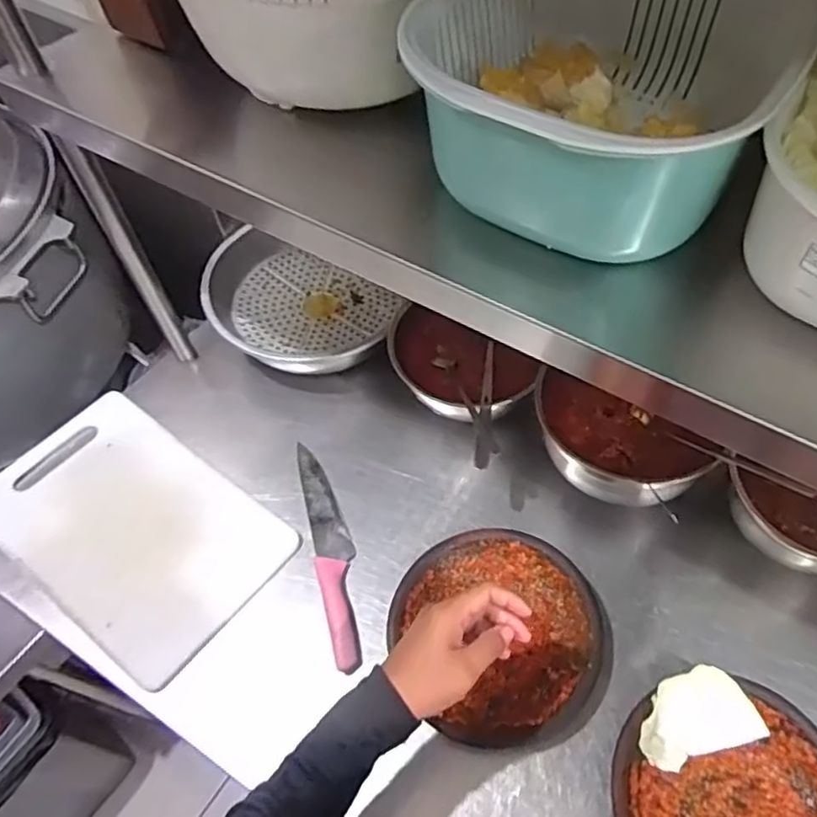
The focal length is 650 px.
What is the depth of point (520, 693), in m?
0.614
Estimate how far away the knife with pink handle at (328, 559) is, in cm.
68.4
